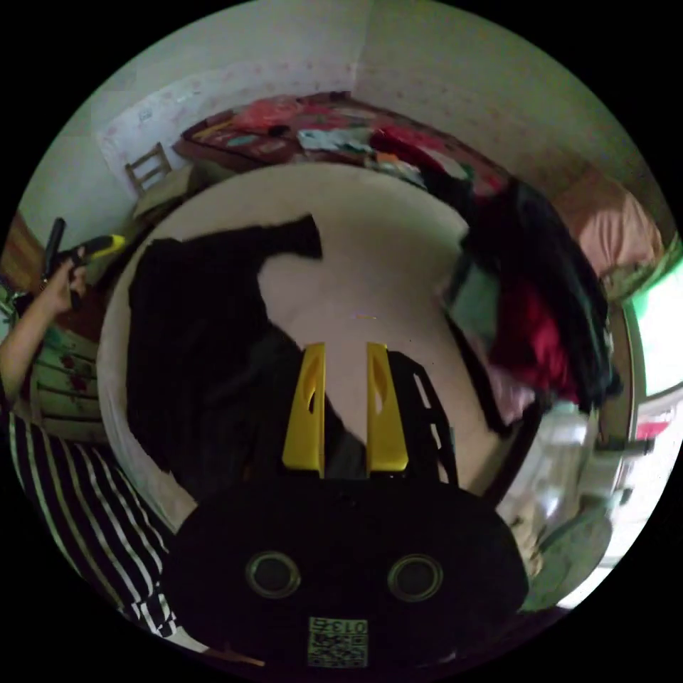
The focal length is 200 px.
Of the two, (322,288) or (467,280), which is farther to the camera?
(322,288)

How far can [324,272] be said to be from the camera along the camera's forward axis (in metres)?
0.34

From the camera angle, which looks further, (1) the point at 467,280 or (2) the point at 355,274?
(2) the point at 355,274

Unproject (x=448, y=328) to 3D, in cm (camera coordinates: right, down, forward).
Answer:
(19.2, -3.5, 33.4)

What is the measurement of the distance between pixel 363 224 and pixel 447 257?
196mm

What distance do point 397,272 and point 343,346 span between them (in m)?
0.18

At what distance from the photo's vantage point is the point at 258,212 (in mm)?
365

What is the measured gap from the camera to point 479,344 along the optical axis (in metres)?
0.29

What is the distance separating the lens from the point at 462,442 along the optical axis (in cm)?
28.5

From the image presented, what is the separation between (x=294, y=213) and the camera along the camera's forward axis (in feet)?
1.22

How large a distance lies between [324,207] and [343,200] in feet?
0.18

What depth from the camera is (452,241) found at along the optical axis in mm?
399

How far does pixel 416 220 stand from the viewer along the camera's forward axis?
0.40m

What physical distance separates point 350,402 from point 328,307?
0.15m

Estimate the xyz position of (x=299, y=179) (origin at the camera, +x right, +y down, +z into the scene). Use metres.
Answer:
(-0.115, -0.442, 0.410)

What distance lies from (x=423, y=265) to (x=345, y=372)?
0.27 m

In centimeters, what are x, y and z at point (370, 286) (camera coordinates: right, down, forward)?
(4.7, -10.7, 33.8)

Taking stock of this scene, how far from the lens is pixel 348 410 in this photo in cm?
28.2

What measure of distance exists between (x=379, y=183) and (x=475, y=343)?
0.48 metres

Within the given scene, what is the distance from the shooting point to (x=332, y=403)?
28.2cm
